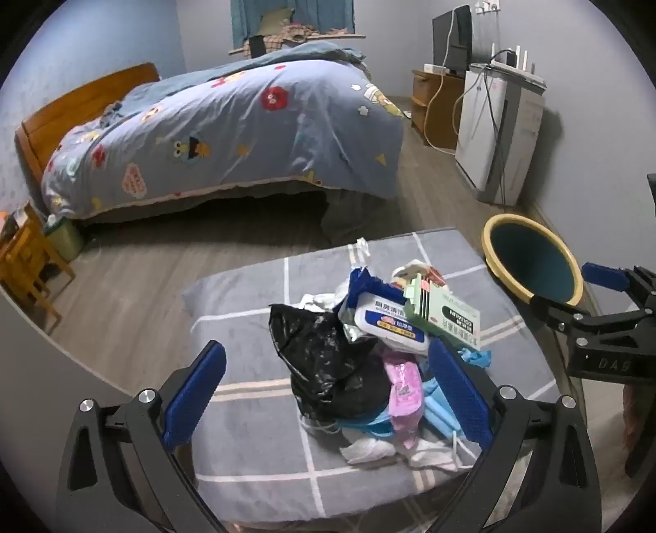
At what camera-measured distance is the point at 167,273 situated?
76.3 centimetres

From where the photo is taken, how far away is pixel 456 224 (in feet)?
2.76

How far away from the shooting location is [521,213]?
34.95 inches

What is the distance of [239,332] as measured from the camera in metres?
0.35

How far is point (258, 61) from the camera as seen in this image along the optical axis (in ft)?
2.02

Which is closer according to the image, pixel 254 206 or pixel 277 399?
pixel 277 399

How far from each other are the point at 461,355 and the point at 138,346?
0.80 meters

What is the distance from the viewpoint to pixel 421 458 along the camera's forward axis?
216 millimetres

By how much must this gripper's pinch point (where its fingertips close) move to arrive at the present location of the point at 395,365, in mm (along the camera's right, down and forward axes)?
(70, 65, 116)

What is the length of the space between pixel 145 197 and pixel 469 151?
1429mm

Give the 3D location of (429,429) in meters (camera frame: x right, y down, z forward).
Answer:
(0.122, 0.191, 0.242)

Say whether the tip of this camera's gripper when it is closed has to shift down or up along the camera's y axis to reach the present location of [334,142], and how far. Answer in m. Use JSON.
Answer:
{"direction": "up", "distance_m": 0.365}

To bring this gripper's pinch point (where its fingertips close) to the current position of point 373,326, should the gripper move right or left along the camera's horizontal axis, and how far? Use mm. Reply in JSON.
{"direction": "right", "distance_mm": 48}

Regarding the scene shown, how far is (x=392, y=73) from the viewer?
2.23 meters

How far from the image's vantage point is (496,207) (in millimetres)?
918

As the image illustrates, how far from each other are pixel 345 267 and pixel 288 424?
26.3cm

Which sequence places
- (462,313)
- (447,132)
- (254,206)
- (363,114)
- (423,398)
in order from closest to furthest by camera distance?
(423,398) → (462,313) → (363,114) → (254,206) → (447,132)

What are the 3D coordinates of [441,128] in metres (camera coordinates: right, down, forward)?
(0.700, -0.879, 1.275)

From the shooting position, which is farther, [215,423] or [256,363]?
[256,363]

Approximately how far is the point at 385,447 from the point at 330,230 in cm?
68.7

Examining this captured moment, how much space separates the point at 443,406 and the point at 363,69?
1178mm

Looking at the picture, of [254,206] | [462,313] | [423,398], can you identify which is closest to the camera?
[423,398]

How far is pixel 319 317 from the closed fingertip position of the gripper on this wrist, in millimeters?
129

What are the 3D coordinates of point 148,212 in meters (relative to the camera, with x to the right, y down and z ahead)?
(-0.790, -0.257, 0.881)

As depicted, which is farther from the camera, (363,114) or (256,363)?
(363,114)

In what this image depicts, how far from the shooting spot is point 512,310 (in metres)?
0.33

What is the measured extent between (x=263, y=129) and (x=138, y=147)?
20.22 inches
